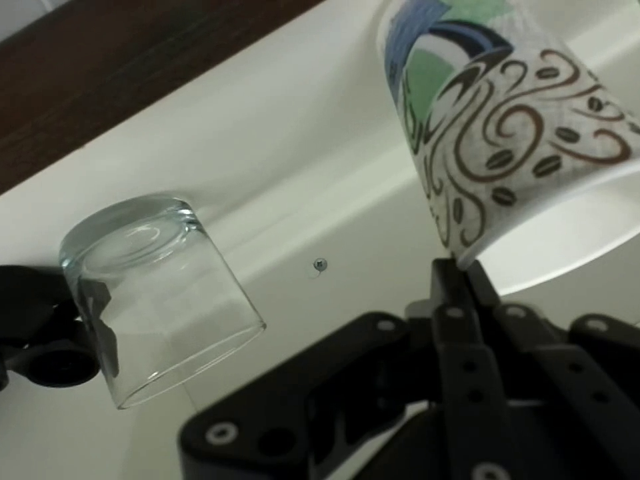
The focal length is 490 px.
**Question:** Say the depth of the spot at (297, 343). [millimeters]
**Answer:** ~477 millimeters

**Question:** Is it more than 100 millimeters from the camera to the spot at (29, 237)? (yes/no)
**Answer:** yes

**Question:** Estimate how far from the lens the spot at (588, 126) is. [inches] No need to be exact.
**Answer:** ~5 inches

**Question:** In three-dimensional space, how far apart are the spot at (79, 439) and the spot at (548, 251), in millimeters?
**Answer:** ~308 millimeters

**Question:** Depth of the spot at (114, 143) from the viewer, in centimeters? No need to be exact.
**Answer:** ~20 centimeters

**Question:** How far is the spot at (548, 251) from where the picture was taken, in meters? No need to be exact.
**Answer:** ~0.19 meters

